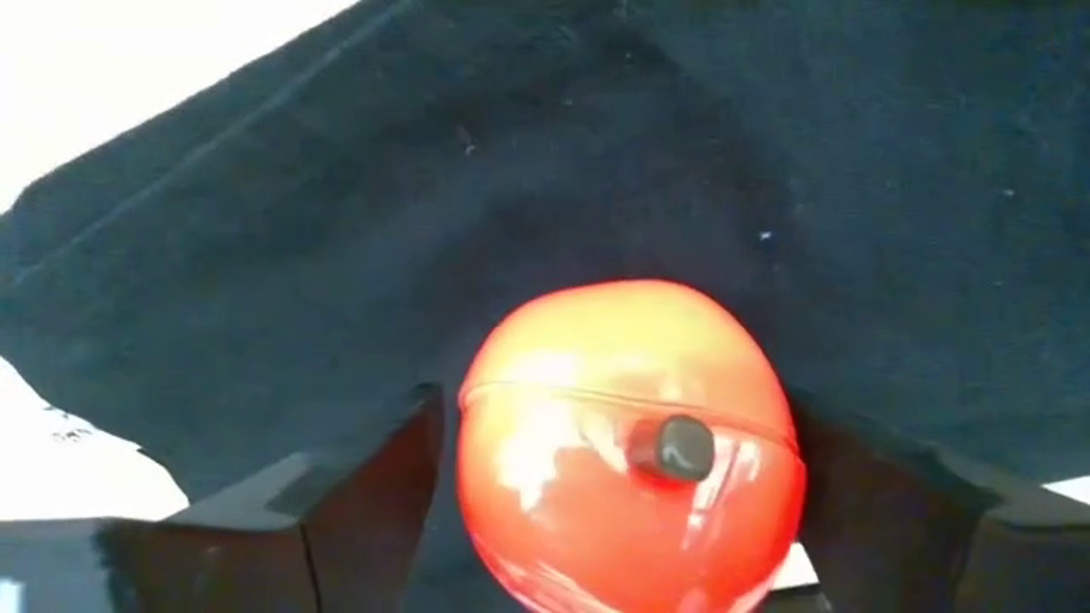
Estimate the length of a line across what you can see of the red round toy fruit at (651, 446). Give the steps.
Actual span ≈ 5.1 cm
Edge pixels: (458, 446), (796, 446)
Apparent span = 796 - 458 = 338 px
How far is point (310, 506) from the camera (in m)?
0.060
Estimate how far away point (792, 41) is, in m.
0.075
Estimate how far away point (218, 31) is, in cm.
8.9
